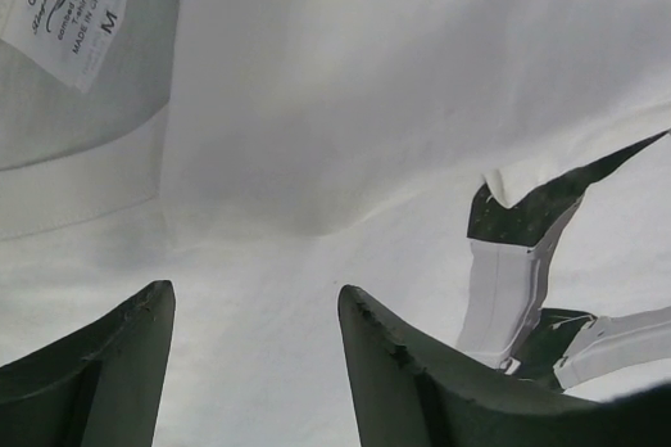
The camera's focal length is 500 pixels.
The photo places the neck label @ 67,4 at a depth of 10.1 cm.
The TCP must translate sideways to align with the neck label @ 67,4, by 3.8 cm to the left.
